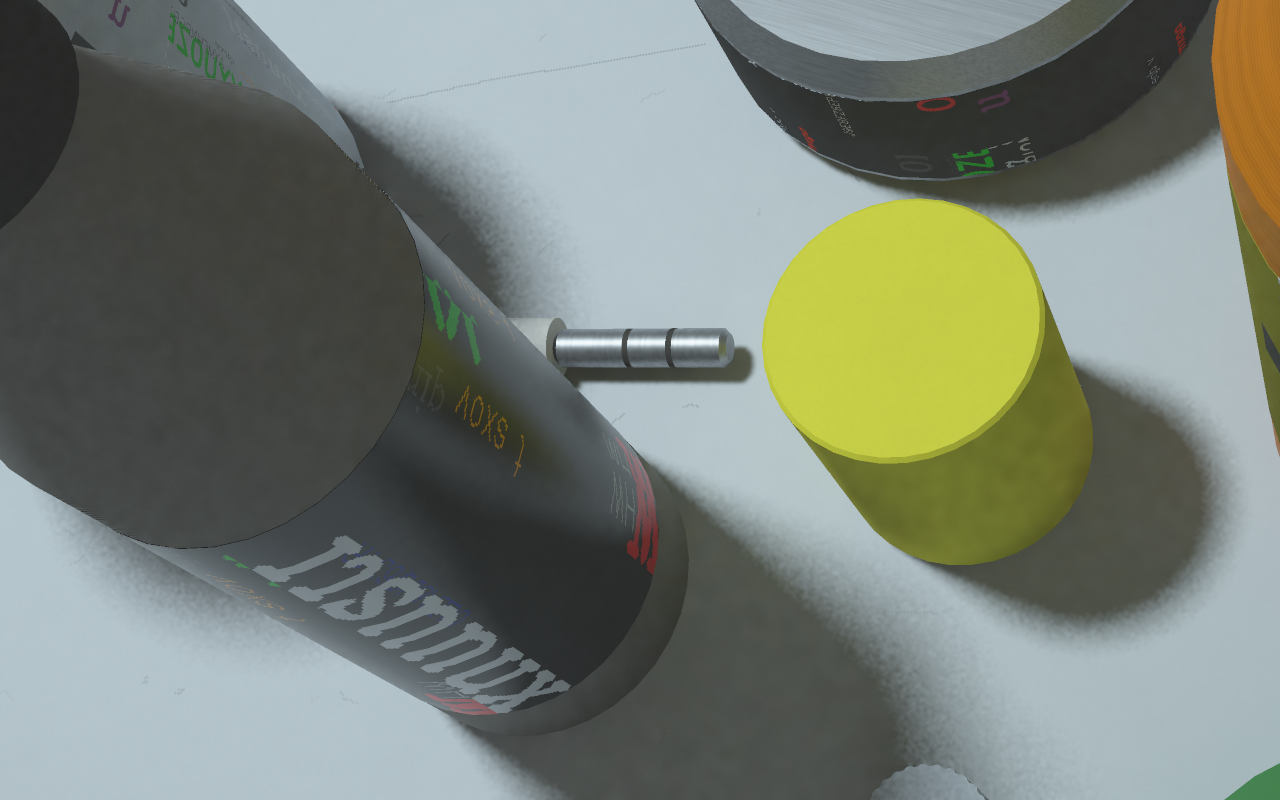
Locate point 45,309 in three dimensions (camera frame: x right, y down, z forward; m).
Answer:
(-0.058, -0.009, 0.202)

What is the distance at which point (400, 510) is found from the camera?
245 millimetres

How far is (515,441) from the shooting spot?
0.858ft

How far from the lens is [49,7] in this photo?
0.911 ft

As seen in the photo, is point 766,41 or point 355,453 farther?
point 766,41

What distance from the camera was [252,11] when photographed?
1.303 feet

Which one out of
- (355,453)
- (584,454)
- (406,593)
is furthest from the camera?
(584,454)

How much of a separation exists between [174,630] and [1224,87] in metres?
0.211

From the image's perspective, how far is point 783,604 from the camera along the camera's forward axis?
316mm

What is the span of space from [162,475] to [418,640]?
6.4 centimetres

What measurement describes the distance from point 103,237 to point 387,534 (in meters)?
0.060

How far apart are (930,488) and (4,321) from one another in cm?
12.8

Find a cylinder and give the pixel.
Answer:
(931, 379)

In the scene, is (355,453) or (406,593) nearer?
(355,453)

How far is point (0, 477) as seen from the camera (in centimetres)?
37.6

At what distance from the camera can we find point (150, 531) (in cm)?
23.2

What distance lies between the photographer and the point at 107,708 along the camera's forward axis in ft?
1.149

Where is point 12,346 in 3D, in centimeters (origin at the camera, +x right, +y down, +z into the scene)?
(-6.3, -0.5, 20.5)
